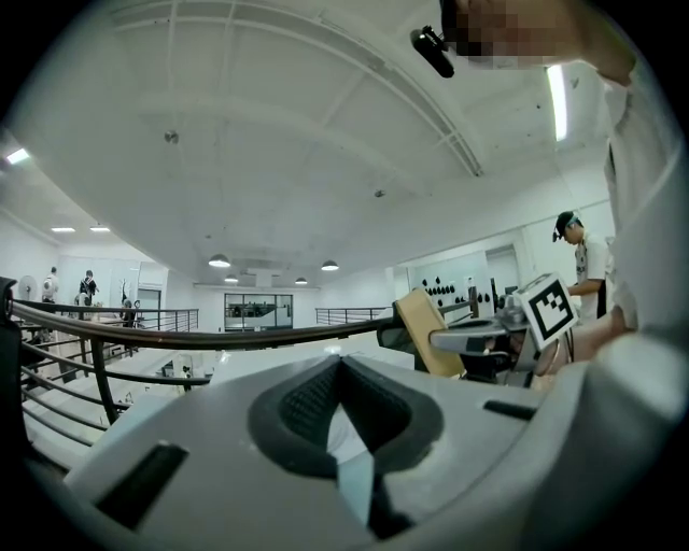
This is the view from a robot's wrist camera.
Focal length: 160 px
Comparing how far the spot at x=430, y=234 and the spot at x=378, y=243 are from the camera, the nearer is the spot at x=430, y=234.
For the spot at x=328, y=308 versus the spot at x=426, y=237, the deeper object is the spot at x=328, y=308.
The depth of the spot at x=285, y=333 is 0.80 m.
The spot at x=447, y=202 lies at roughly 3.11 m from the camera.
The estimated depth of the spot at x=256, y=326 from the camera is 5.59 m.
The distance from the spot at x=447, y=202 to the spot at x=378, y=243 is 2.08 m.
